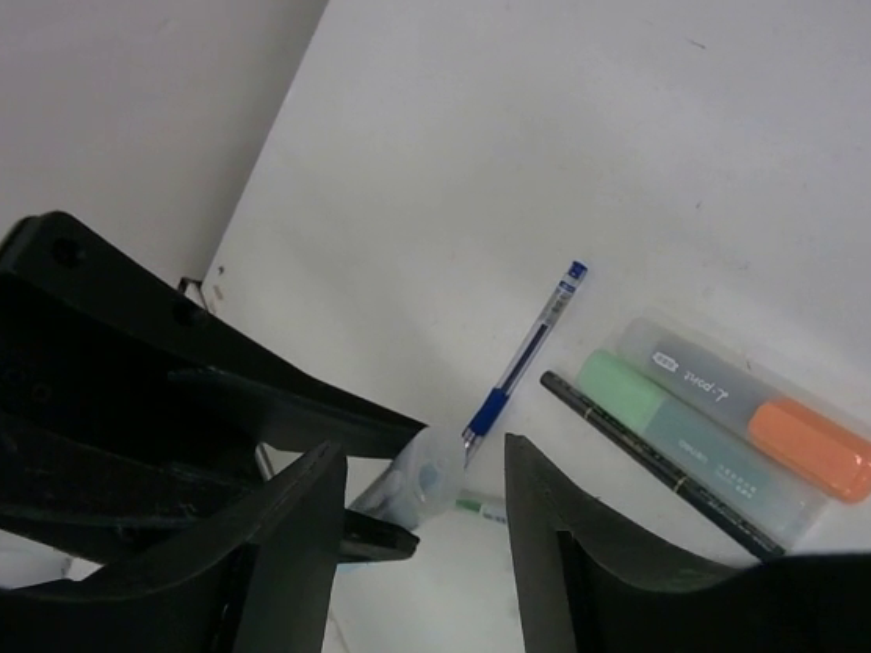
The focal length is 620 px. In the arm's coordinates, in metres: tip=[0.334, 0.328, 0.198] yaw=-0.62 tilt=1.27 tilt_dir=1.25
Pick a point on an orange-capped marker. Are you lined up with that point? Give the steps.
Orange-capped marker: at (757, 415)
Going straight down, the gripper lands at: (706, 489)
Error right in the image ≈ 0.028 m
Error up in the image ≈ 0.026 m
Image right, in the arm's axes = (cos(yaw), sin(yaw)) = (cos(-0.62), sin(-0.62)) = (0.814, -0.581)
Image up, in the arm's axes = (-sin(yaw), cos(yaw)) = (0.581, 0.814)
Move = error right × image right + error up × image up = 0.028 × (0.814, -0.581) + 0.026 × (0.581, 0.814) = (0.038, 0.005) m
New position = tip + move = (0.334, 0.328) + (0.038, 0.005) = (0.372, 0.333) m
Length of the move = √(0.038² + 0.005²) = 0.038 m
Lined up (within 0.02 m)? 0.038 ≥ 0.02, so no
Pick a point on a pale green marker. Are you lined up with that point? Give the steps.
Pale green marker: at (679, 423)
Going straight down, the gripper lands at: (706, 489)
Error right in the image ≈ -0.005 m
Error up in the image ≈ 0.027 m
Image right, in the arm's axes = (cos(yaw), sin(yaw)) = (cos(-0.62), sin(-0.62)) = (0.814, -0.581)
Image up, in the arm's axes = (-sin(yaw), cos(yaw)) = (0.581, 0.814)
Move = error right × image right + error up × image up = -0.005 × (0.814, -0.581) + 0.027 × (0.581, 0.814) = (0.012, 0.025) m
New position = tip + move = (0.334, 0.328) + (0.012, 0.025) = (0.346, 0.353) m
Length of the move = √(0.012² + 0.025²) = 0.028 m
Lined up (within 0.02 m)? 0.028 ≥ 0.02, so no
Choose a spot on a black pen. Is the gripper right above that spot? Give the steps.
Black pen: at (655, 459)
Going straight down, the gripper lands at: (706, 489)
Error right in the image ≈ -0.022 m
Error up in the image ≈ 0.015 m
Image right, in the arm's axes = (cos(yaw), sin(yaw)) = (cos(-0.62), sin(-0.62)) = (0.814, -0.581)
Image up, in the arm's axes = (-sin(yaw), cos(yaw)) = (0.581, 0.814)
Move = error right × image right + error up × image up = -0.022 × (0.814, -0.581) + 0.015 × (0.581, 0.814) = (-0.009, 0.025) m
New position = tip + move = (0.334, 0.328) + (-0.009, 0.025) = (0.325, 0.353) m
Length of the move = √((-0.009)² + 0.025²) = 0.027 m
Lined up (within 0.02 m)? 0.027 ≥ 0.02, so no
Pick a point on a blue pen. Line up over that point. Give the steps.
Blue pen: at (525, 356)
Going straight down, the gripper lands at: (706, 489)
Error right in the image ≈ -0.093 m
Error up in the image ≈ 0.081 m
Image right, in the arm's axes = (cos(yaw), sin(yaw)) = (cos(-0.62), sin(-0.62)) = (0.814, -0.581)
Image up, in the arm's axes = (-sin(yaw), cos(yaw)) = (0.581, 0.814)
Move = error right × image right + error up × image up = -0.093 × (0.814, -0.581) + 0.081 × (0.581, 0.814) = (-0.029, 0.120) m
New position = tip + move = (0.334, 0.328) + (-0.029, 0.120) = (0.305, 0.448) m
Length of the move = √((-0.029)² + 0.120²) = 0.123 m
Lined up already (within 0.02 m)? 0.123 ≥ 0.02, so no
